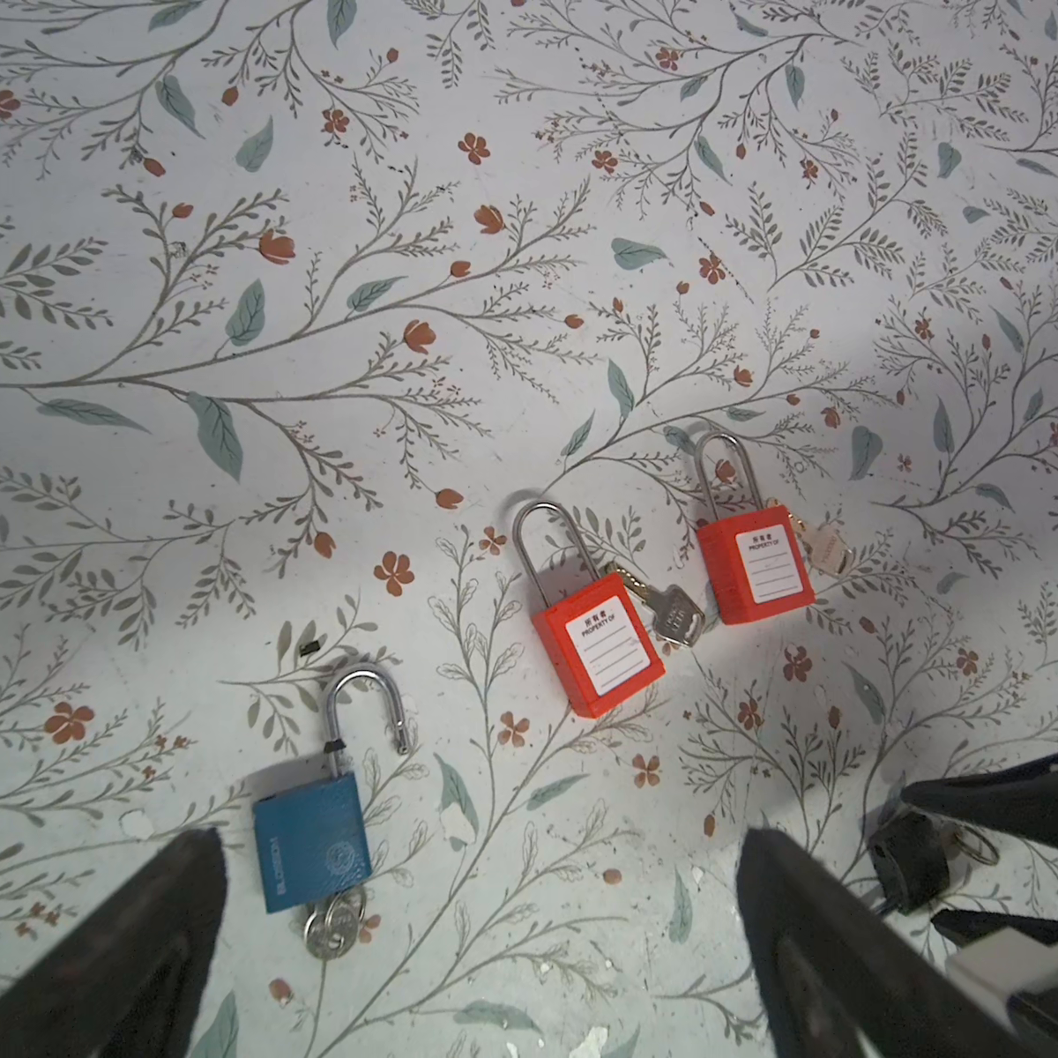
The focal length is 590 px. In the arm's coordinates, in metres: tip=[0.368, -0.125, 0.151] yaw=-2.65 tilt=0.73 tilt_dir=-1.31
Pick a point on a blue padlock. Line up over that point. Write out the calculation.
Blue padlock: at (312, 847)
Spot straight below the gripper: (396, 755)
Offset right in the image ≈ -0.029 m
Offset up in the image ≈ -0.027 m
Image right, in the arm's axes = (cos(yaw), sin(yaw)) = (cos(-2.65), sin(-2.65)) = (-0.882, -0.472)
Image up, in the arm's axes = (-sin(yaw), cos(yaw)) = (0.472, -0.882)
Move = offset right × image right + offset up × image up = -0.029 × (-0.882, -0.472) + (-0.027) × (0.472, -0.882) = (0.013, 0.038) m
Goal = tip + move = (0.368, -0.125) + (0.013, 0.038) = (0.381, -0.087) m
Length of the move = √(0.013² + 0.038²) = 0.040 m
Already lined up (within 0.02 m)? 0.040 ≥ 0.02, so no
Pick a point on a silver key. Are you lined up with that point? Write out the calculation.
Silver key: at (675, 618)
Spot straight below the gripper: (396, 755)
Offset right in the image ≈ 0.127 m
Offset up in the image ≈ 0.052 m
Image right, in the arm's axes = (cos(yaw), sin(yaw)) = (cos(-2.65), sin(-2.65)) = (-0.882, -0.472)
Image up, in the arm's axes = (-sin(yaw), cos(yaw)) = (0.472, -0.882)
Move = offset right × image right + offset up × image up = 0.127 × (-0.882, -0.472) + 0.052 × (0.472, -0.882) = (-0.087, -0.106) m
Goal = tip + move = (0.368, -0.125) + (-0.087, -0.106) = (0.281, -0.231) m
Length of the move = √((-0.087)² + (-0.106)²) = 0.137 m
Lined up (within 0.02 m)? 0.137 ≥ 0.02, so no
